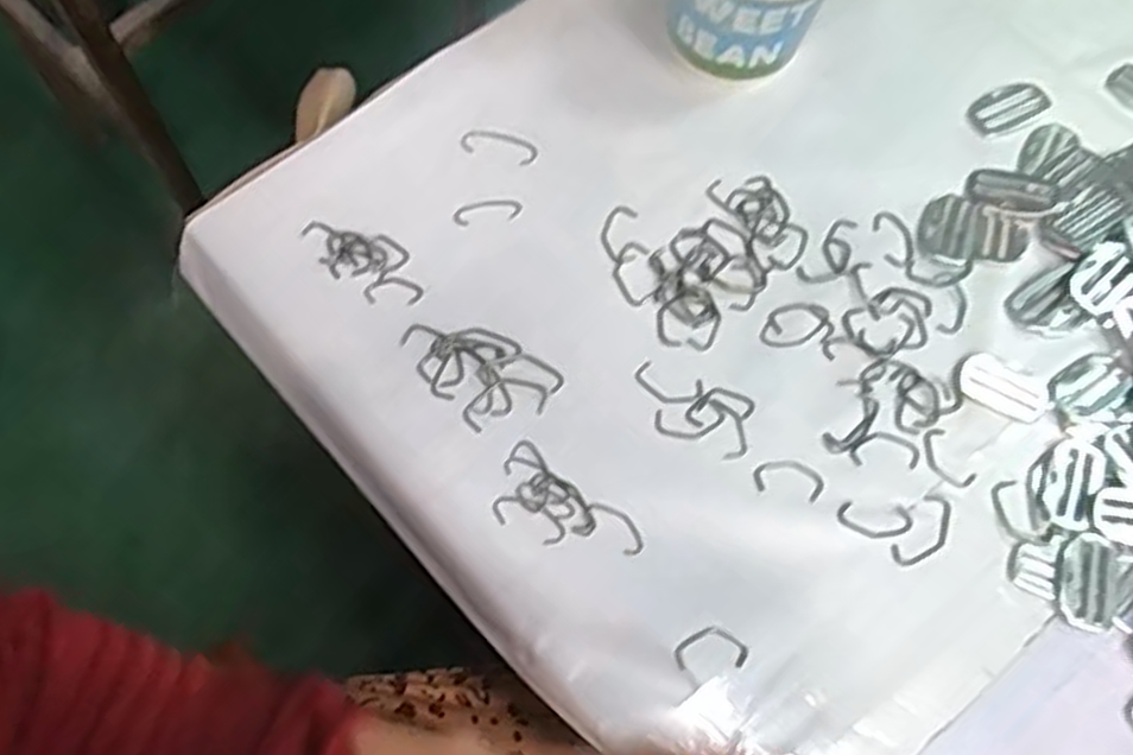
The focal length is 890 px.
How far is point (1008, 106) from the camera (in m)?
0.523
